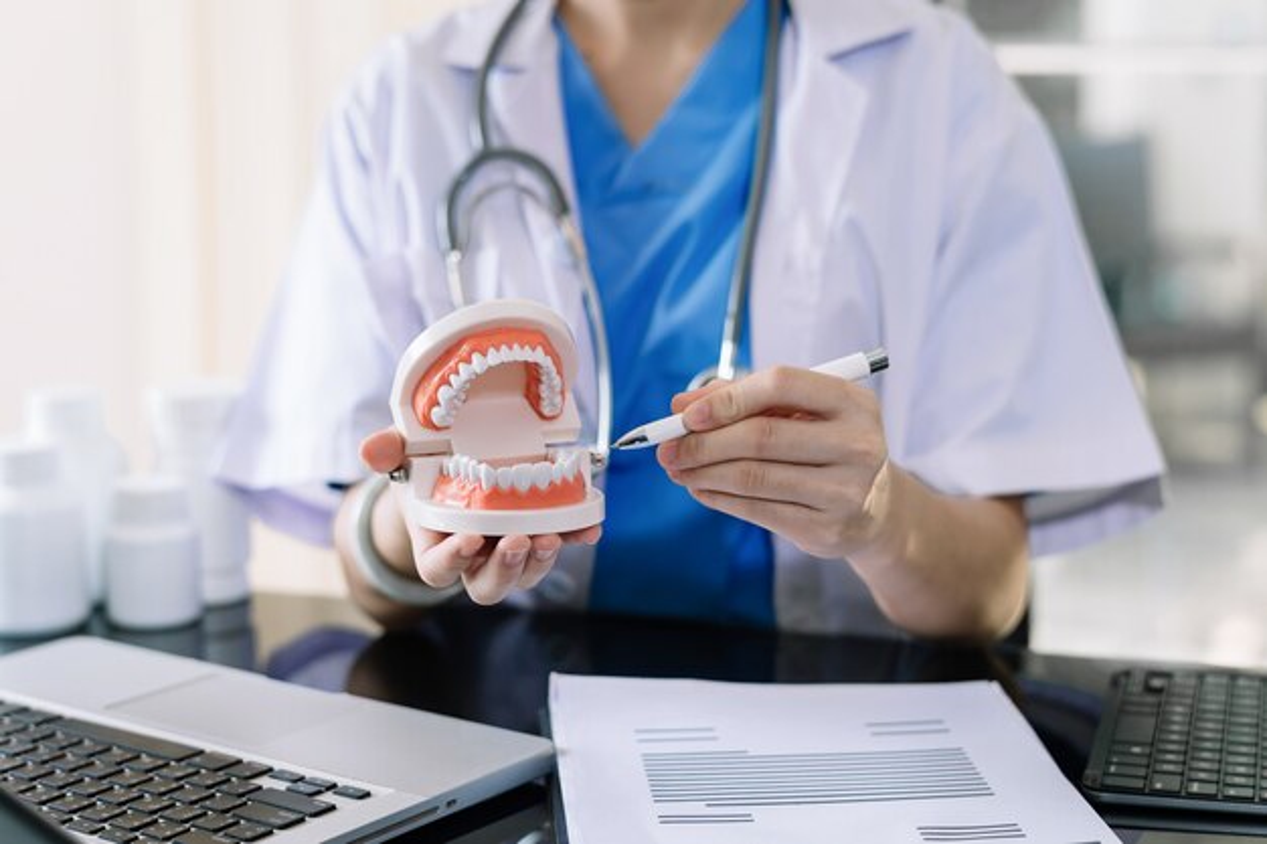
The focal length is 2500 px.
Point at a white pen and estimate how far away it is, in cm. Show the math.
Pixel: (679, 426)
Edges: (612, 446), (887, 355)
Size in the image = √((887 - 612)² + (446 - 355)²) = 290 px
True size ≈ 12.1 cm
Depth = focal length × true size / size in the image = 2500 × 12.1 / 290 = 104.3 cm
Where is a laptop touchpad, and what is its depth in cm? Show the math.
Pixel: (233, 709)
Edges: (108, 707), (349, 709)
Size in the image = √((349 - 108)² + (709 - 707)²) = 241 px
True size ≈ 10.6 cm
Depth = focal length × true size / size in the image = 2500 × 10.6 / 241 = 110.0 cm
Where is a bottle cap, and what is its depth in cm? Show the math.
Pixel: (191, 409)
Edges: (150, 422), (239, 393)
Size in the image = √((239 - 150)² + (422 - 393)²) = 94 px
True size ≈ 5.0 cm
Depth = focal length × true size / size in the image = 2500 × 5.0 / 94 = 133.0 cm
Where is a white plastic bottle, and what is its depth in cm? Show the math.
Pixel: (207, 496)
Edges: (183, 385), (233, 602)
Size in the image = √((233 - 183)² + (602 - 385)²) = 223 px
True size ≈ 11.8 cm
Depth = focal length × true size / size in the image = 2500 × 11.8 / 223 = 132.3 cm
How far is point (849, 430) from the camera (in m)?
1.041
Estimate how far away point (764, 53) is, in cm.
134.2
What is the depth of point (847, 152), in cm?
129.4
